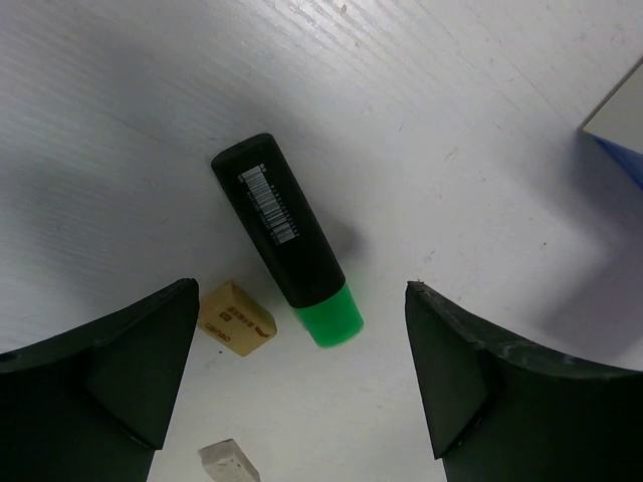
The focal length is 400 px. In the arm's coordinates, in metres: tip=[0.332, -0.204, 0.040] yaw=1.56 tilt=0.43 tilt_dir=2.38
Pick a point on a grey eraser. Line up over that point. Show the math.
Grey eraser: pixel (229, 461)
Where the gripper would land: (291, 270)
Offset right in the image ≈ -0.040 m
Offset up in the image ≈ -0.140 m
Image right, in the arm's axes = (cos(yaw), sin(yaw)) = (cos(1.56), sin(1.56)) = (0.011, 1.000)
Image up, in the arm's axes = (-sin(yaw), cos(yaw)) = (-1.000, 0.011)
Move = offset right × image right + offset up × image up = -0.040 × (0.011, 1.000) + (-0.140) × (-1.000, 0.011) = (0.140, -0.042) m
Goal = tip + move = (0.332, -0.204) + (0.140, -0.042) = (0.472, -0.246) m
Length of the move = √(0.140² + (-0.042)²) = 0.146 m
Lined up already (within 0.02 m)? 0.146 ≥ 0.02, so no
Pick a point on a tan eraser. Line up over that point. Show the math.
Tan eraser: pixel (236, 319)
Where the gripper would land: (291, 270)
Offset right in the image ≈ -0.025 m
Offset up in the image ≈ -0.025 m
Image right, in the arm's axes = (cos(yaw), sin(yaw)) = (cos(1.56), sin(1.56)) = (0.011, 1.000)
Image up, in the arm's axes = (-sin(yaw), cos(yaw)) = (-1.000, 0.011)
Move = offset right × image right + offset up × image up = -0.025 × (0.011, 1.000) + (-0.025) × (-1.000, 0.011) = (0.025, -0.025) m
Goal = tip + move = (0.332, -0.204) + (0.025, -0.025) = (0.357, -0.229) m
Length of the move = √(0.025² + (-0.025)²) = 0.035 m
Lined up already (within 0.02 m)? 0.035 ≥ 0.02, so no
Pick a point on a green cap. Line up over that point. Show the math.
Green cap: pixel (332, 319)
Where the gripper would land: (291, 270)
Offset right in the image ≈ 0.017 m
Offset up in the image ≈ -0.031 m
Image right, in the arm's axes = (cos(yaw), sin(yaw)) = (cos(1.56), sin(1.56)) = (0.011, 1.000)
Image up, in the arm's axes = (-sin(yaw), cos(yaw)) = (-1.000, 0.011)
Move = offset right × image right + offset up × image up = 0.017 × (0.011, 1.000) + (-0.031) × (-1.000, 0.011) = (0.031, 0.017) m
Goal = tip + move = (0.332, -0.204) + (0.031, 0.017) = (0.363, -0.187) m
Length of the move = √(0.031² + 0.017²) = 0.035 m
Lined up already (within 0.02 m)? 0.035 ≥ 0.02, so no
